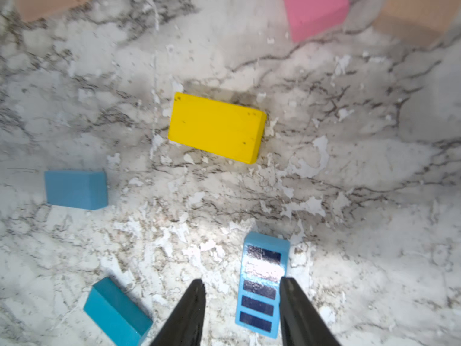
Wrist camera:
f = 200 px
To bring the tool in line with the light blue block at pixel (122, 321), nudge it left.
The lateral offset of the yellow block at pixel (219, 127) from the gripper fingertips is 0.012 meters to the left.
For the fingertips to be even with the light blue block at pixel (122, 321), the arm must advance 0.038 meters.
To reach the pink block at pixel (313, 13), the hand has to go right.
The pink block at pixel (313, 13) lies ahead of the gripper tips, along the gripper axis, by 0.066 meters.
Per the wrist feed, pointing the jaws at the yellow block at pixel (219, 127) needs a move up.
Projected onto the approach axis, the distance from the fingertips to the yellow block at pixel (219, 127) comes to 0.062 meters.
